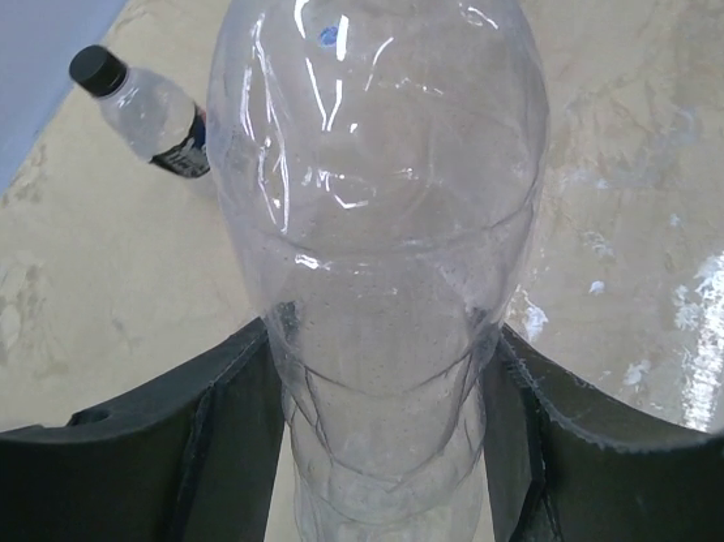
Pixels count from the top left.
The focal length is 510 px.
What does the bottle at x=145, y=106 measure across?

5.3 centimetres.

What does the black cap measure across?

3.3 centimetres.

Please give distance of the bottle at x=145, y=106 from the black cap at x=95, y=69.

3.8 centimetres.

